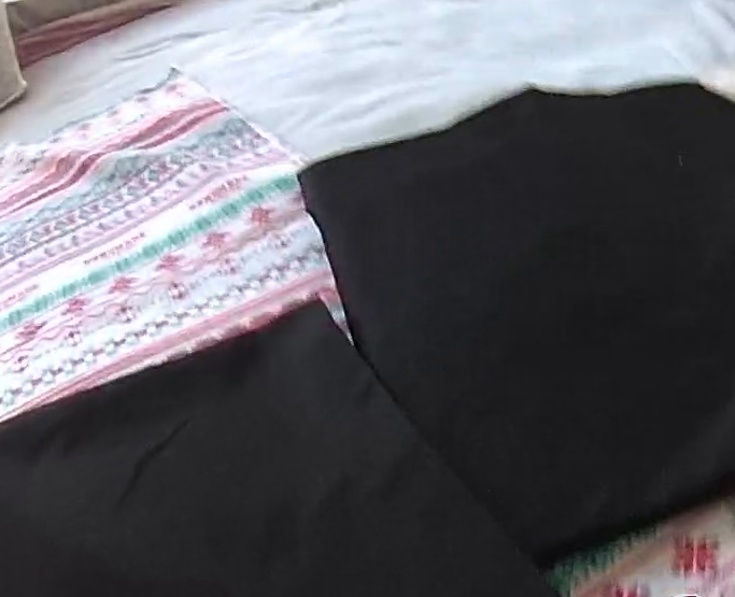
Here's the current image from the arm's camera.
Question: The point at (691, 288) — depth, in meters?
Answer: 0.289 m

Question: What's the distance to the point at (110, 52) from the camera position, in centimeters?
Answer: 88.1 cm

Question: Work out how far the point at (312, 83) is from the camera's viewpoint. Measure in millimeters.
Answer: 605 mm

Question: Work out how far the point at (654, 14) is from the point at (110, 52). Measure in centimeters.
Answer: 60.4 cm

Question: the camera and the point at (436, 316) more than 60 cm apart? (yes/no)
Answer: No

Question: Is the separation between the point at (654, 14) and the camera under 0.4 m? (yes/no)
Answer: No

